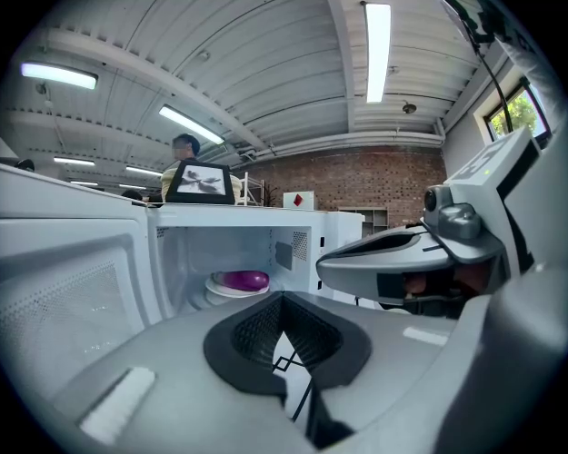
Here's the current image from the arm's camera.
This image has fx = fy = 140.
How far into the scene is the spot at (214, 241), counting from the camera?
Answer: 0.427 m
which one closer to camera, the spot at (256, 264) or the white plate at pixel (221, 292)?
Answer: the white plate at pixel (221, 292)
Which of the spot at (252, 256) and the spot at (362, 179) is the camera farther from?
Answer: the spot at (362, 179)
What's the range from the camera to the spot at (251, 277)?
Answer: 0.313 m
